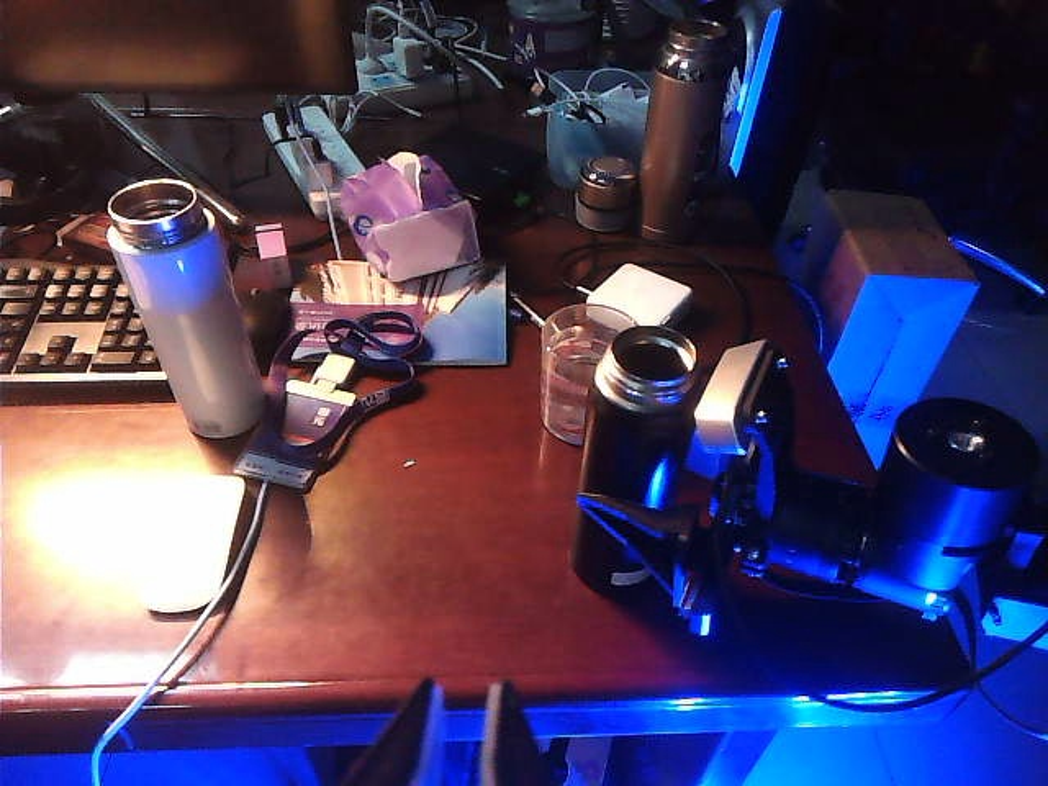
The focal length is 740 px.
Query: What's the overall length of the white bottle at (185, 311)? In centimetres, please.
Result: About 21 cm.
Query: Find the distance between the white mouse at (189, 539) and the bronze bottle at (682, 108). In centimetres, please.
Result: That's roughly 59 cm.
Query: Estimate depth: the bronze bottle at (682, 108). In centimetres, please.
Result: Close to 74 cm.
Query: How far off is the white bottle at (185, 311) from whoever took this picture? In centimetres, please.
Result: Roughly 52 cm.
